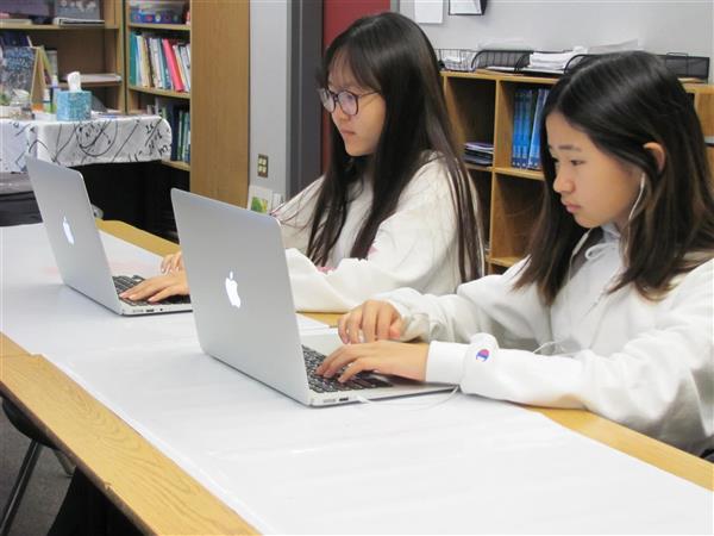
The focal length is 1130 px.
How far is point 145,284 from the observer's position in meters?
2.07

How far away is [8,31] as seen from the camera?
19.0 feet

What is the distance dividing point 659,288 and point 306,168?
12.6 feet

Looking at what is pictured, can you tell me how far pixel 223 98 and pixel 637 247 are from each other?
422cm

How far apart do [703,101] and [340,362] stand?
1.79 m

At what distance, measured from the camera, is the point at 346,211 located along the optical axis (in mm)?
2404

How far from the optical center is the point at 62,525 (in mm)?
1857

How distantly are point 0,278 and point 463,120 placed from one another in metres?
2.07

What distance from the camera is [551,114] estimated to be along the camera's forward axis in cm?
165

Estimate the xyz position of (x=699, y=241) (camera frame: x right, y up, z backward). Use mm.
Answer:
(485, 38, -1600)

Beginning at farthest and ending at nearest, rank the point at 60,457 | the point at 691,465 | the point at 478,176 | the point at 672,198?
1. the point at 478,176
2. the point at 60,457
3. the point at 672,198
4. the point at 691,465

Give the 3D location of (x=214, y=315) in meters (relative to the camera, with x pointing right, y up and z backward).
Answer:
(-0.21, -0.07, -1.67)

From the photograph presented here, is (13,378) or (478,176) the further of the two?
(478,176)

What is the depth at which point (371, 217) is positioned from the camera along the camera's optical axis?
2.26m

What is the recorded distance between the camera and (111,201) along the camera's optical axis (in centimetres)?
556

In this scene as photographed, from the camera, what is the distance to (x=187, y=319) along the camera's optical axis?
1.98m

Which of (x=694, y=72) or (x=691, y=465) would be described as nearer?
(x=691, y=465)

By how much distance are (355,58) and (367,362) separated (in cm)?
84

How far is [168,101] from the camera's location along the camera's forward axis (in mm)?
6090

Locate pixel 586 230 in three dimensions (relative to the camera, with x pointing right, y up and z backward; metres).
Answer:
(0.36, 0.06, -1.79)

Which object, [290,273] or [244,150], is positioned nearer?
[290,273]

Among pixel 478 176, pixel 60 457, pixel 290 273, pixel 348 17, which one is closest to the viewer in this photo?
pixel 290 273

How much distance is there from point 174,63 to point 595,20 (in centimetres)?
276
